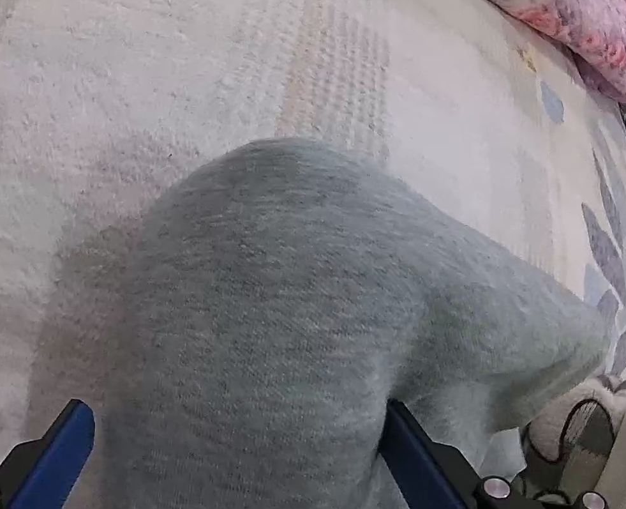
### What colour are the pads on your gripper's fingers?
The pads are dark blue.

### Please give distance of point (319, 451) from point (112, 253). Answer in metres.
0.111m.

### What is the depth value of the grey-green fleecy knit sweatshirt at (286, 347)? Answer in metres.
0.095m.

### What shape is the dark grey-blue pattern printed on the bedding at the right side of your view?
Leaf-shaped

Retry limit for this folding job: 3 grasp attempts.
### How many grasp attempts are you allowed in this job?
3 attempts

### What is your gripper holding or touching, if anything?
Soft grey fabric

